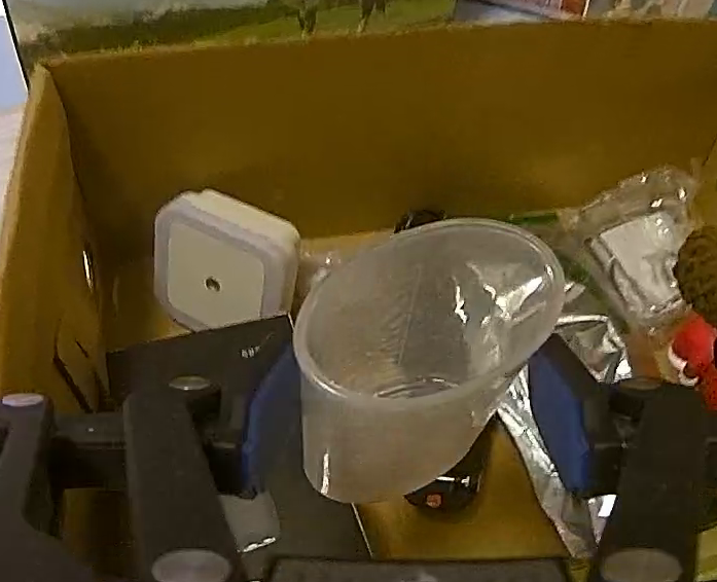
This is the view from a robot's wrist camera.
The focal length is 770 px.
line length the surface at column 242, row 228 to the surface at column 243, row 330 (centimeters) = 4.2
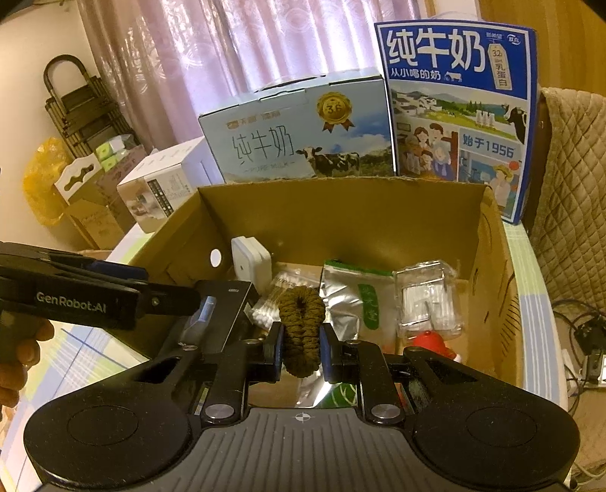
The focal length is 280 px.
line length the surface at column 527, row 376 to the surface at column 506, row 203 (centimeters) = 23.9
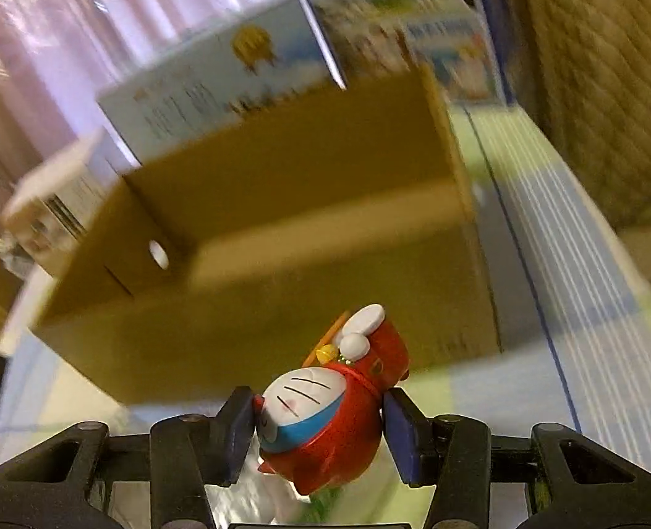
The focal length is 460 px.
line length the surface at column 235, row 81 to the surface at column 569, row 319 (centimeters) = 43.4
